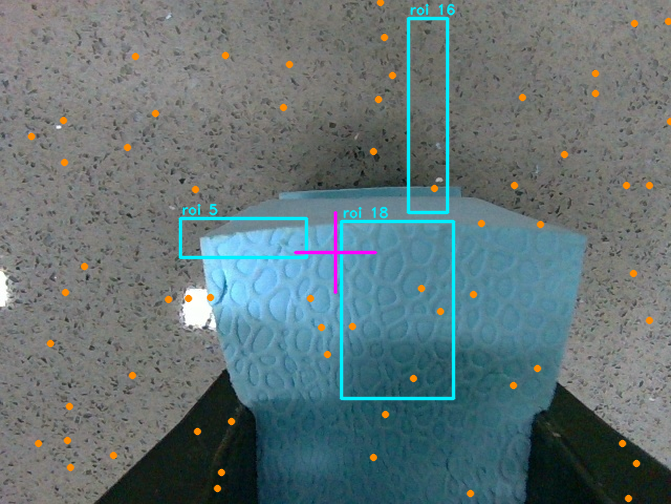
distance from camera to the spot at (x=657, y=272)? 20.6 centimeters
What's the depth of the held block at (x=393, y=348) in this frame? 6.9 centimeters
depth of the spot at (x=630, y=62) 19.3 centimeters
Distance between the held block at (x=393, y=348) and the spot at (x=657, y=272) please 20.4 centimeters
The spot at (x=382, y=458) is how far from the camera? 7.2 centimeters
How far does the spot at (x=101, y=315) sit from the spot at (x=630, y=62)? 27.2 centimeters
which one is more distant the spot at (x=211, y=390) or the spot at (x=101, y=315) The spot at (x=101, y=315)
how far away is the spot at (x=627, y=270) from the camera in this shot 20.5 centimeters
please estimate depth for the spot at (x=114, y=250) 18.9 centimeters
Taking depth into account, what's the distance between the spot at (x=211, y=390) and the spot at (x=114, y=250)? 14.2 centimeters
